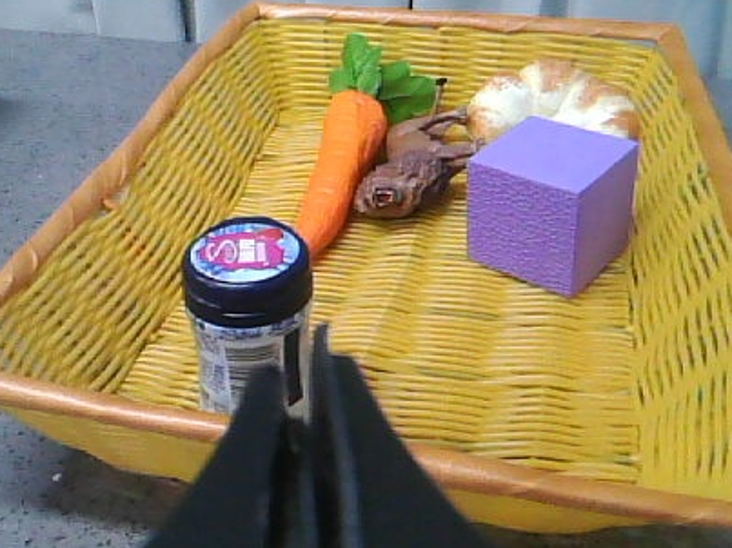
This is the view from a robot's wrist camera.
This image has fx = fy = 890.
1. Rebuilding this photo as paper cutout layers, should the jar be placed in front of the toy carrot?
Yes.
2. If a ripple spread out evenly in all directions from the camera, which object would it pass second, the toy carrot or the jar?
The toy carrot.
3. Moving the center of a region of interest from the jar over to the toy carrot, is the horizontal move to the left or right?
Right.
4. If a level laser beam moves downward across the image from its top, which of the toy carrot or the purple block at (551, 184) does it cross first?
The toy carrot.
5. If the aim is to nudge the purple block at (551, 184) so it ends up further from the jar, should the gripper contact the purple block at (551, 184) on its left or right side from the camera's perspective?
Left.
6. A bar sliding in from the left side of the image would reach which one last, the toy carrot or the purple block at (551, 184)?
The purple block.
